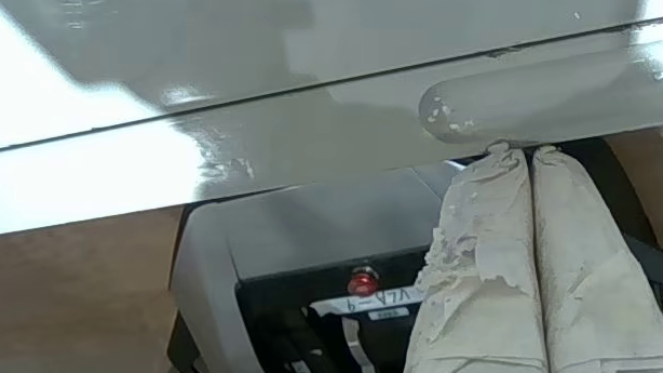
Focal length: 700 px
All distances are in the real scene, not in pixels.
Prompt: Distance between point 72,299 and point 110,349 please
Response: 11.2 cm or so.

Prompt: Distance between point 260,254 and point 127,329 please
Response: 57.3 cm or so.

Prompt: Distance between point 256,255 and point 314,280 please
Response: 6.2 cm or so.

